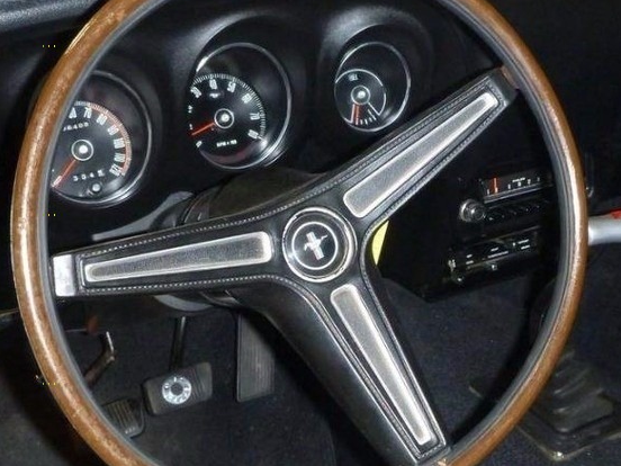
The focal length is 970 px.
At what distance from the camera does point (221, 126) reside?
1.32m

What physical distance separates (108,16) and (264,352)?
3.24 ft

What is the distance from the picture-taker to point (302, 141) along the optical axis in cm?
137

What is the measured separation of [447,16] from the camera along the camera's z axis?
4.30 ft

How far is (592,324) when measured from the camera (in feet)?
7.27

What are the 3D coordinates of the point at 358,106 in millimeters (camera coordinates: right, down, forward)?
(69, -180, 1381)

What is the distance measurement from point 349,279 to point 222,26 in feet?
1.25

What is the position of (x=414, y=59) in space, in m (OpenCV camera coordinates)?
(0.14, -0.24, 1.34)

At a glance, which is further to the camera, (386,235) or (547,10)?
(386,235)

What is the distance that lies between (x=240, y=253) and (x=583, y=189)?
38cm

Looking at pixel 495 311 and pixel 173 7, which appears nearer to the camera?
pixel 173 7

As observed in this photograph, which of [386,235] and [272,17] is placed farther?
[386,235]

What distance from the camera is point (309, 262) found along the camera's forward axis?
3.39ft

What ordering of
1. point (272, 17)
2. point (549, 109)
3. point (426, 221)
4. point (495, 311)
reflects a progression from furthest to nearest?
1. point (495, 311)
2. point (426, 221)
3. point (272, 17)
4. point (549, 109)

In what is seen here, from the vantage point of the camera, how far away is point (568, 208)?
106 cm

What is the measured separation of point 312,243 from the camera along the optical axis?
1.03m

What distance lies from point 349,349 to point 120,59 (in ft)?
1.47

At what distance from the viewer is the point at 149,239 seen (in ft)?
3.26

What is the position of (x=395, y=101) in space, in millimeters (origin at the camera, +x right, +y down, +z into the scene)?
(121, -187, 1375)

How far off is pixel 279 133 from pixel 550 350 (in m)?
0.50

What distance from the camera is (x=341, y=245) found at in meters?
1.04

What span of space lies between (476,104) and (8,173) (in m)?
0.59

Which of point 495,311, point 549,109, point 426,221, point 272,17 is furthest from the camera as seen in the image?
point 495,311
